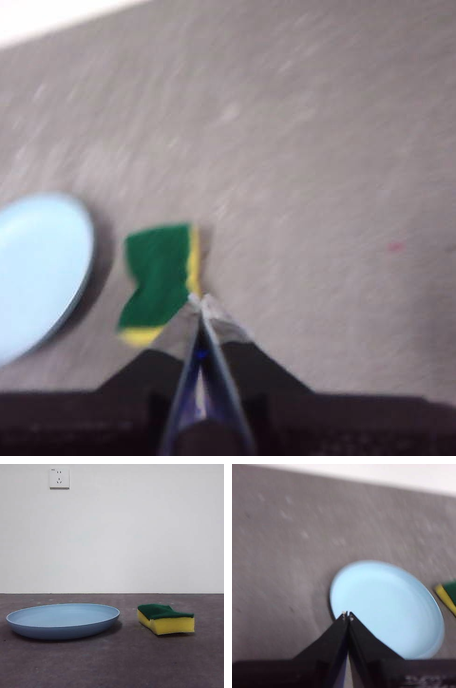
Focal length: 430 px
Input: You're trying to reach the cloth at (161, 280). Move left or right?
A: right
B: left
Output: B
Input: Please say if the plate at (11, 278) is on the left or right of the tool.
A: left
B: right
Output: A
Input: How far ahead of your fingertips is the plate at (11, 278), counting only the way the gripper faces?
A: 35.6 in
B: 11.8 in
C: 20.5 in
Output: B
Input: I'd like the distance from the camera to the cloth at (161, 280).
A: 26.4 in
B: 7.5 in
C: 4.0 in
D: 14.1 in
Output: D
